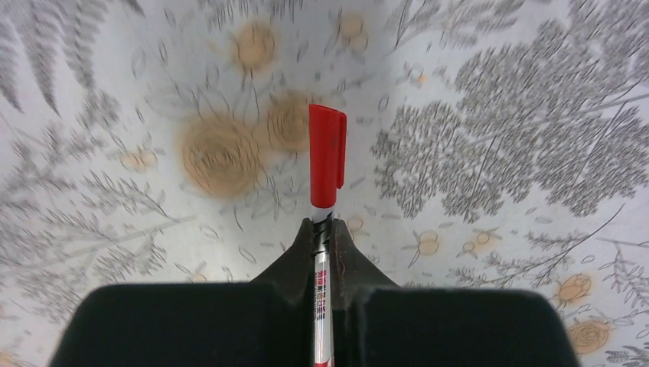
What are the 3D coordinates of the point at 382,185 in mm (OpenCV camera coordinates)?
(28, -1, 172)

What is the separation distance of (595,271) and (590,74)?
0.111 meters

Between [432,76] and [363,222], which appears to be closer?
[432,76]

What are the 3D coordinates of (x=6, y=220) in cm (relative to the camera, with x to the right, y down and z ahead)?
(-17.8, 1.8, 18.2)

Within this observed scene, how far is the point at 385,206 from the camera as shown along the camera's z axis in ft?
0.576

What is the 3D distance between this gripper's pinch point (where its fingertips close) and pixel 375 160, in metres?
0.044

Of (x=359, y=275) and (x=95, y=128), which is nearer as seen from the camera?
(x=359, y=275)

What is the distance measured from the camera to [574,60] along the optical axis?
5.90 inches

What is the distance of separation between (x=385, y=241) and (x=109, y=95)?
0.519 feet

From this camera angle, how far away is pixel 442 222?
179 mm

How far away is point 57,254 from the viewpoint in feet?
0.619

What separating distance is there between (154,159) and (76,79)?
50 mm

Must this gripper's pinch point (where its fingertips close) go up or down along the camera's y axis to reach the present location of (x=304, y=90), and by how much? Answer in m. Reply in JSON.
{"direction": "up", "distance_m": 0.064}

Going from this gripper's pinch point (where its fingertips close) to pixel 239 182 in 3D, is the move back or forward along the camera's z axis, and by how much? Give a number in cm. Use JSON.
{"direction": "forward", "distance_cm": 2.3}

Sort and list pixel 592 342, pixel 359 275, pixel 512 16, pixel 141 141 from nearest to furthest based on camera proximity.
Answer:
pixel 359 275, pixel 512 16, pixel 141 141, pixel 592 342

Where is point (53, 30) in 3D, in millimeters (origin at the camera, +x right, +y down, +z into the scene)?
(-125, -72, 149)

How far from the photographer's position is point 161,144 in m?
0.166

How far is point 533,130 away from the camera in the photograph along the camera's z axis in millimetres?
161

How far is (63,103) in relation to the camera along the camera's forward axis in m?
0.160

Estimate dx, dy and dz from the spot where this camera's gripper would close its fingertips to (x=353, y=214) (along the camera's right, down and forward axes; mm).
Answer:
(15, -4, 28)

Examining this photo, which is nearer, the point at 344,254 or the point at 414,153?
the point at 344,254

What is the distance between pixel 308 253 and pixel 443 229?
0.104 metres

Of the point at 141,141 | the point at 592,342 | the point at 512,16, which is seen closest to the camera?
the point at 512,16

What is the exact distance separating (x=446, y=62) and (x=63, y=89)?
182 millimetres

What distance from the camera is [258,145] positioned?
0.166m

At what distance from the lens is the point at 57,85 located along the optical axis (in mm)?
157

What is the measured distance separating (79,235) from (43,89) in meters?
0.079
